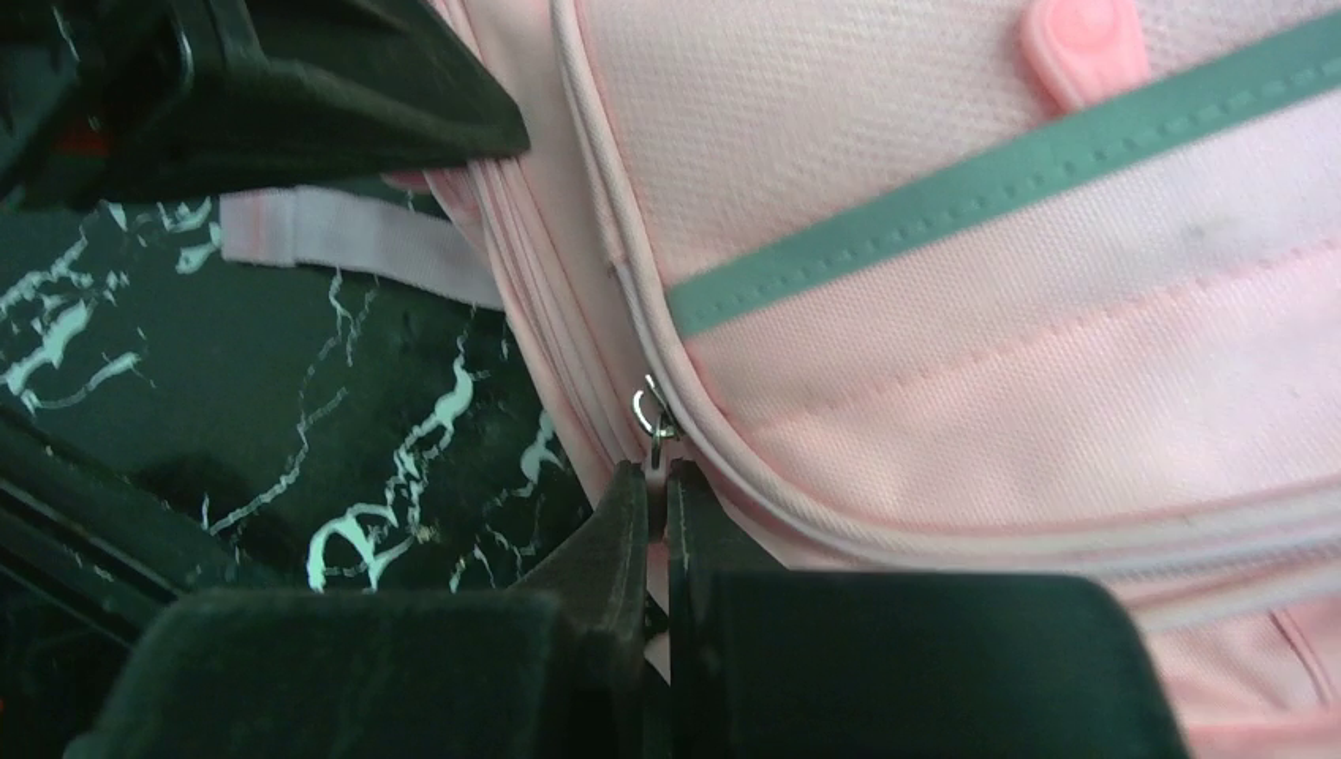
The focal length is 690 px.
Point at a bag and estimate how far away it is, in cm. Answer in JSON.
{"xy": [957, 268], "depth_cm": 12.8}
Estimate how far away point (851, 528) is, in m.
0.131
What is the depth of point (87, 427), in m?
0.231
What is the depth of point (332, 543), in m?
0.225
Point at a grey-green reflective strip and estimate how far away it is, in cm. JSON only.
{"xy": [1278, 71], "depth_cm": 11.7}
